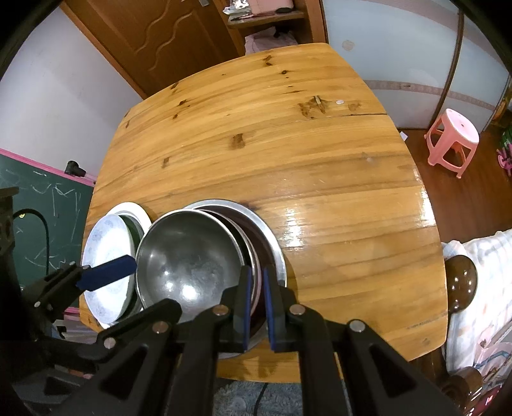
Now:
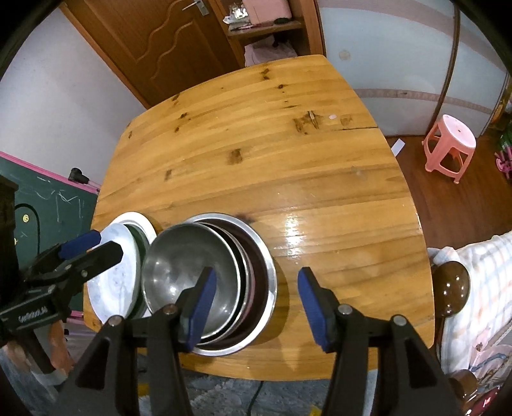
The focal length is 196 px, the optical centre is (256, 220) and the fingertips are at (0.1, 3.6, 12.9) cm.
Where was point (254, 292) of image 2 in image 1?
[260, 286]
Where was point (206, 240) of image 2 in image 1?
[207, 229]
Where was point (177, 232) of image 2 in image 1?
[174, 221]
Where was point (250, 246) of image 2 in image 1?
[256, 236]
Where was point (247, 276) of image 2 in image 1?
[253, 269]
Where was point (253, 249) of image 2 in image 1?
[259, 238]
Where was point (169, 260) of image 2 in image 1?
[165, 251]
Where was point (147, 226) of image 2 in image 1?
[143, 216]
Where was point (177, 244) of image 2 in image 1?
[173, 234]
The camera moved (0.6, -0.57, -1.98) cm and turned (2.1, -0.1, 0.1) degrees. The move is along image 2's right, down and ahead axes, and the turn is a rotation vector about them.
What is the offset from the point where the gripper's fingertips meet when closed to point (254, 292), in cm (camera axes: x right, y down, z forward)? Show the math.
In image 1: (260, 286)
Lens distortion: small
With the camera's turn undone = (260, 286) rotated by (-2.1, 0.1, -0.1) degrees = (261, 294)
Parallax in x = 261 - 254 = 7 px, too small to triangulate
Depth: about 15.9 cm
Right of the camera: about -0.2 cm
Down from the camera: about 6.1 cm
Offset = (right, down, depth) - fingertips = (-0.2, 6.1, 15.9) - (0.1, 3.6, 12.9) = (-0.3, 2.5, 3.0) cm
Would the fingertips close on that exact spot? no
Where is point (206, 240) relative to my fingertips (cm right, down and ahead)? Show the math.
In image 1: (207, 229)
Lens distortion: small
With the camera's turn undone = (207, 229) rotated by (-2.1, 0.1, -0.1) degrees = (207, 236)
Parallax in y = 236 - 240 = -4 px, too small to triangulate
Depth: about 17.3 cm
Right of the camera = (x - centre x) * depth / focal length = (206 - 256) * 17.3 / 196 = -4.4 cm
Down from the camera = (y - centre y) * depth / focal length = (240 - 220) * 17.3 / 196 = 1.8 cm
Offset = (right, down, depth) - fingertips = (-4.4, 1.8, 17.3) - (0.1, 3.6, 12.9) = (-4.5, -1.8, 4.4) cm
Would the fingertips close on that exact spot? no
